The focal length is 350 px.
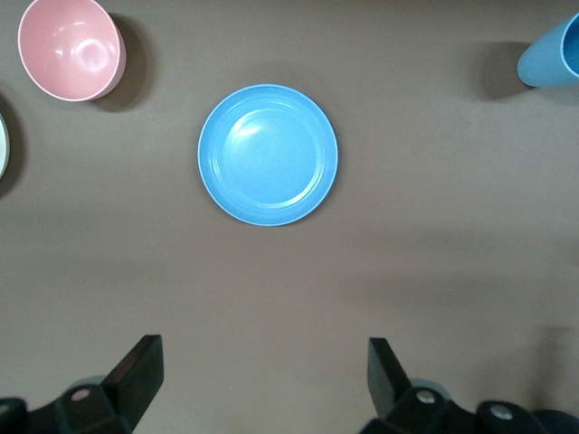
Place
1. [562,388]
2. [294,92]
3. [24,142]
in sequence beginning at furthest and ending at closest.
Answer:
1. [562,388]
2. [24,142]
3. [294,92]

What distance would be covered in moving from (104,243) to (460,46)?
60.7cm

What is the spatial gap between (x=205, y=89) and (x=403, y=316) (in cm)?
46.3

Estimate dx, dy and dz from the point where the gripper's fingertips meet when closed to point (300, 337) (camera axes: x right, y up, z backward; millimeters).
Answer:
(25, -135, -407)

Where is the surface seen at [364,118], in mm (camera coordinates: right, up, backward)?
(104, 144, -505)

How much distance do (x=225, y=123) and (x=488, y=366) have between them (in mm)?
566

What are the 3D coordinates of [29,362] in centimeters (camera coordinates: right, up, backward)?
(-45.5, -24.9, -60.1)

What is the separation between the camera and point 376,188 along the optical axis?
1.713 feet

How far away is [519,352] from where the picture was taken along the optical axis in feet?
1.84

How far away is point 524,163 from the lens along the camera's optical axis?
0.51 meters

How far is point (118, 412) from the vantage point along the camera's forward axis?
0.11 meters

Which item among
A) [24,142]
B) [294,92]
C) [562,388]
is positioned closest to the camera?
[294,92]

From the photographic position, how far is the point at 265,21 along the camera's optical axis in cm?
48.7

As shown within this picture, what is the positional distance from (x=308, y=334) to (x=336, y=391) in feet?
0.38

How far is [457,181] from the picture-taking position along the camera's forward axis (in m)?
0.52

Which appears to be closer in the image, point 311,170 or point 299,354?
point 311,170

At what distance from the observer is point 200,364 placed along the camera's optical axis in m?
0.59

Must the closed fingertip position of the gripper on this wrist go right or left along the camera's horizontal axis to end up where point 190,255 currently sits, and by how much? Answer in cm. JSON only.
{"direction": "left", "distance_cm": 15.0}

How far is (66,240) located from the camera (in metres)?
0.56

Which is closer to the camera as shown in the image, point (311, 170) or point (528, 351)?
point (311, 170)

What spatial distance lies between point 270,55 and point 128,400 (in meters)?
0.48

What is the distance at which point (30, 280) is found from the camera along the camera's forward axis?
1.879 ft

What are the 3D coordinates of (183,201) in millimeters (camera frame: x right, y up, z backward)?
(-167, 27, -538)

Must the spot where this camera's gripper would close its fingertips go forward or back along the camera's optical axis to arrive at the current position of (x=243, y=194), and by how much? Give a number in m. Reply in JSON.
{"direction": "forward", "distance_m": 0.361}

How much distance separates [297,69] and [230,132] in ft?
0.43

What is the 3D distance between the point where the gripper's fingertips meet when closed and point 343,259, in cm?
39.1
